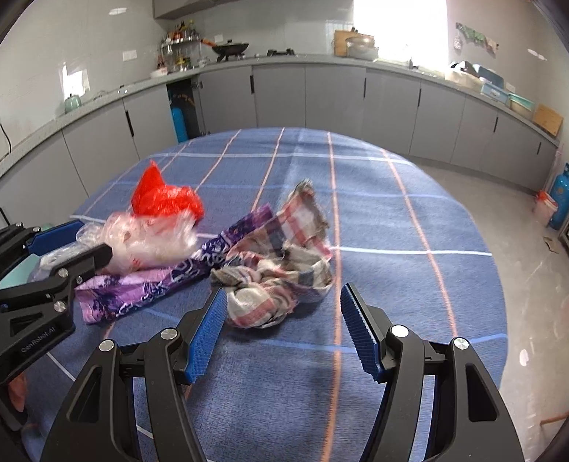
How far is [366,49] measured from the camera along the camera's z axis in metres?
1.158

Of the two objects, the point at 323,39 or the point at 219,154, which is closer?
the point at 219,154

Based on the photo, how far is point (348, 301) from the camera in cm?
10.4

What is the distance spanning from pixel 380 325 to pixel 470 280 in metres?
0.150

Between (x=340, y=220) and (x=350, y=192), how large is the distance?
0.179 feet

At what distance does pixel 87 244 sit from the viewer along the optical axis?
0.141m

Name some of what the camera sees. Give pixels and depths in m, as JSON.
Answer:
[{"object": "blue checked tablecloth", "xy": [394, 219], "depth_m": 0.223}]

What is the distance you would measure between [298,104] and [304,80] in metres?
0.194

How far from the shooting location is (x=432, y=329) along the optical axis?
0.128 metres

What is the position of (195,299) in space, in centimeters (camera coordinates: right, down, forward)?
(-7.0, 5.4, 16.5)

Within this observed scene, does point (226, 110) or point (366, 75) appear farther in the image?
point (226, 110)

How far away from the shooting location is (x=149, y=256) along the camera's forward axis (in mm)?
151

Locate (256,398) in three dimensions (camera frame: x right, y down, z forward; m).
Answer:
(-0.016, 0.101, 0.108)

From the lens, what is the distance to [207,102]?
60.88 inches

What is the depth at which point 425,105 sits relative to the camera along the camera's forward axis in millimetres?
1279

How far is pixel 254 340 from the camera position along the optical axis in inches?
5.49

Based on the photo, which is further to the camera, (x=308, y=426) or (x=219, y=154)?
(x=219, y=154)

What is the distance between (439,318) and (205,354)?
0.161 meters
